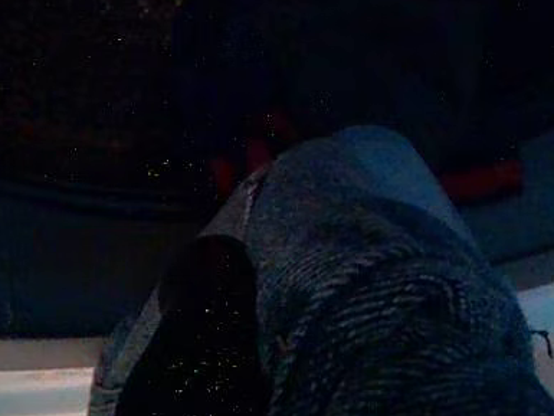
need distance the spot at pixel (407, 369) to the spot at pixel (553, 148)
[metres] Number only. 0.214
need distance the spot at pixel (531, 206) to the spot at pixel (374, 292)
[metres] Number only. 0.204
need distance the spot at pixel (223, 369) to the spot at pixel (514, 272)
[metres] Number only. 0.200
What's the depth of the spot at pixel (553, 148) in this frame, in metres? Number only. 0.243
